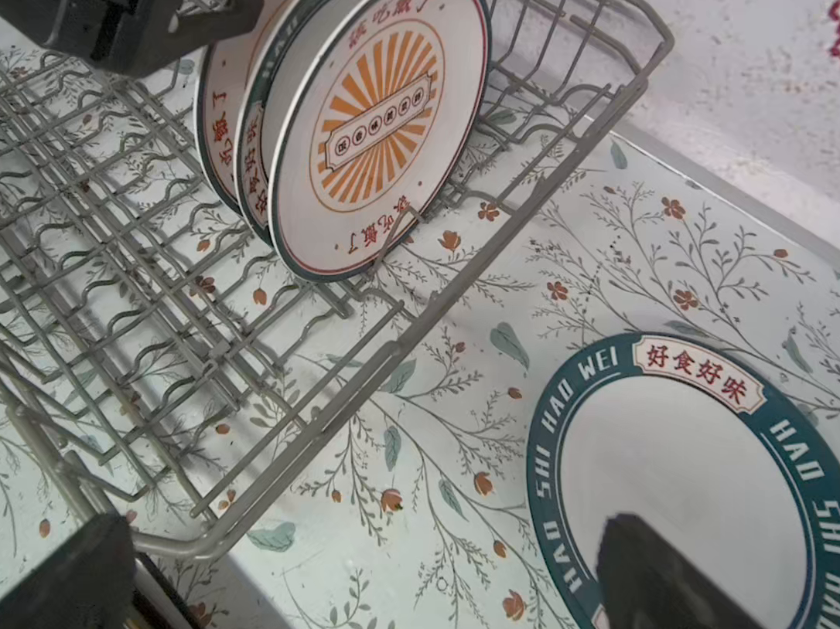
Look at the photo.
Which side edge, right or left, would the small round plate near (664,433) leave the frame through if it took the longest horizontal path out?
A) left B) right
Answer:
A
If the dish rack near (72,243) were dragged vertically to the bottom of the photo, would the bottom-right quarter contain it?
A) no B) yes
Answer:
A
